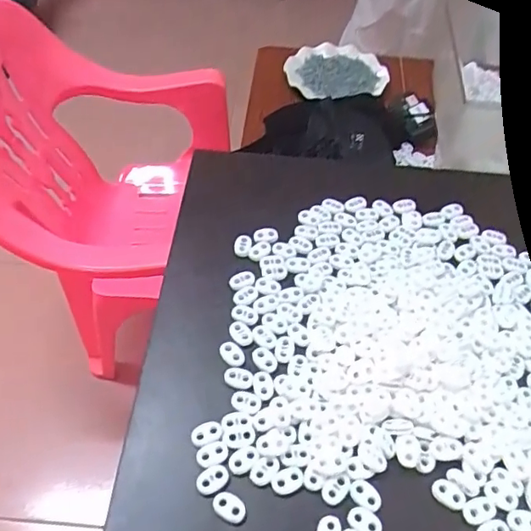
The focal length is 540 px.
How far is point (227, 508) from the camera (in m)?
0.36
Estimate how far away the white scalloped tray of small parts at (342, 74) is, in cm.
103.9
